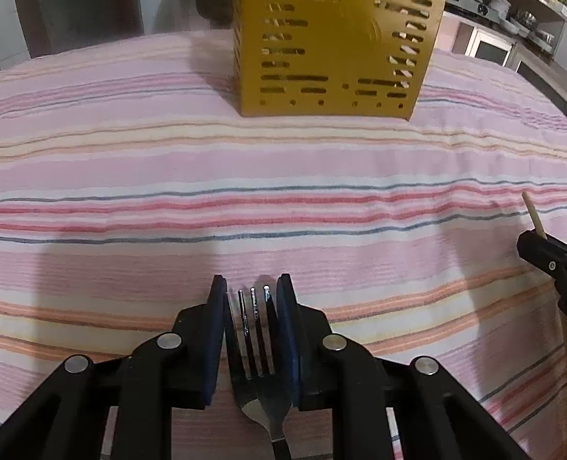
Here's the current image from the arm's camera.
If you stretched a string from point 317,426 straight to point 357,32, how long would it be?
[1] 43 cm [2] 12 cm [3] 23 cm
3
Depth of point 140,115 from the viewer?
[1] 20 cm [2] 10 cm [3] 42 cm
1
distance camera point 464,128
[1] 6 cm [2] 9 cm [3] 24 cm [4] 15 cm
3
